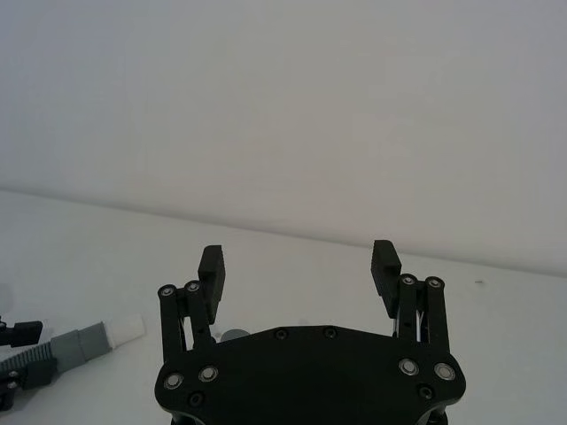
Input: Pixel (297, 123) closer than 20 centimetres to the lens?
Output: no
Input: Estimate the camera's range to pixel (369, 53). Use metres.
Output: Pixel (369, 53) sits about 0.322 metres away.
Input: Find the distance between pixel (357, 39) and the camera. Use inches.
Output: It's roughly 12.5 inches from the lens.
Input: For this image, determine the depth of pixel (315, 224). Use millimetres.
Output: Somewhere near 426 millimetres.
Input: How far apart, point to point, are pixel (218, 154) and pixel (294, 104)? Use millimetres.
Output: The distance is about 111 millimetres.
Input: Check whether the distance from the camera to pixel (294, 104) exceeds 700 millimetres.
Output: no
